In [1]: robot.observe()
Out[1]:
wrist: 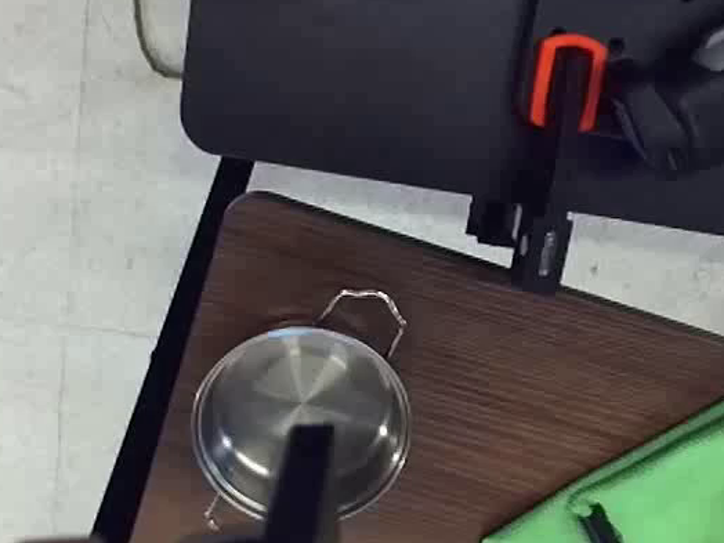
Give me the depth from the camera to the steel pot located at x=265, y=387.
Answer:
18.8 inches.
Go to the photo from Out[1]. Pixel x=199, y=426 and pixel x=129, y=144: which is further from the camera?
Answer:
Pixel x=129, y=144.
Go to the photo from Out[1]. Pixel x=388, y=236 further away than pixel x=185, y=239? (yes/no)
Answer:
No.
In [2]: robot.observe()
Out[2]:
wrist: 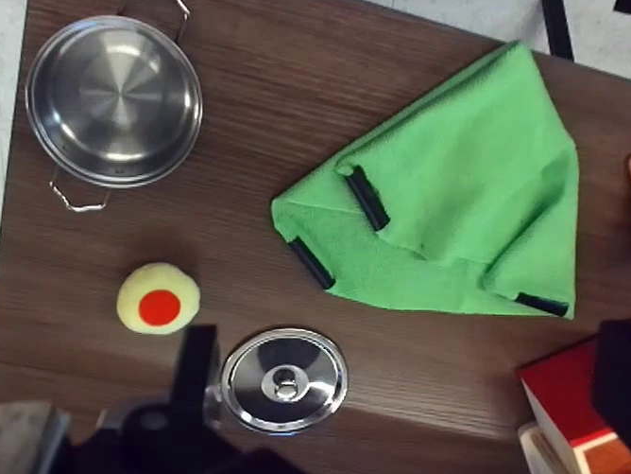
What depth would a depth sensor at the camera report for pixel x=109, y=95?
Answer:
16.4 inches.
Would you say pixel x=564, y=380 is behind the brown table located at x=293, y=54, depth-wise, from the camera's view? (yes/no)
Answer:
Yes.
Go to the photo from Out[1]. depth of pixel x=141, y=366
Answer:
47.9 inches.
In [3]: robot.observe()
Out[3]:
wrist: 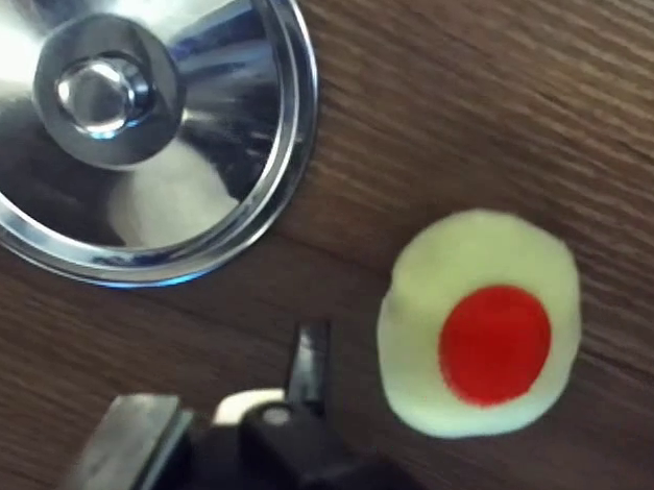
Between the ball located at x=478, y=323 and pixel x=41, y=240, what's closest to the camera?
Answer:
The ball located at x=478, y=323.
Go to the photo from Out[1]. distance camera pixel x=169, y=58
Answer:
44.1 inches.
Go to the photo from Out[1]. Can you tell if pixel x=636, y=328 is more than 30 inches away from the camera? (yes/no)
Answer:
No.
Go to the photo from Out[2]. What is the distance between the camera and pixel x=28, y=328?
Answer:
19.1 inches.
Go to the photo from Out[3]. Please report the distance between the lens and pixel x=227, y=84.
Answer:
7.3 inches.
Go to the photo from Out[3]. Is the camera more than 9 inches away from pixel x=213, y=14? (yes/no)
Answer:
No.
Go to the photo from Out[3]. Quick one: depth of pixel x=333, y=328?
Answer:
8.1 inches.
